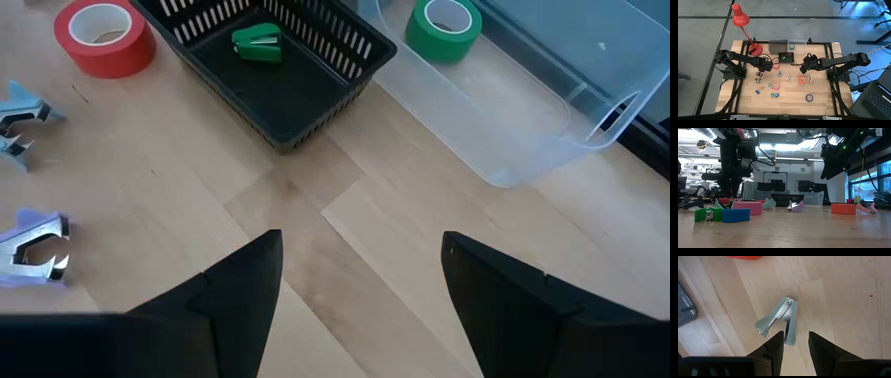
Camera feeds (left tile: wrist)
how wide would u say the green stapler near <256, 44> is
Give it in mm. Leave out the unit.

37

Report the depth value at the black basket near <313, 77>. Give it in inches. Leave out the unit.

11.2

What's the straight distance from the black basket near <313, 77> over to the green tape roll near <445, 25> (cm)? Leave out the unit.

12.9

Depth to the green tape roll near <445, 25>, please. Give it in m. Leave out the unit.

0.302

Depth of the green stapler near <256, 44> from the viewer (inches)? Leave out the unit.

10.8

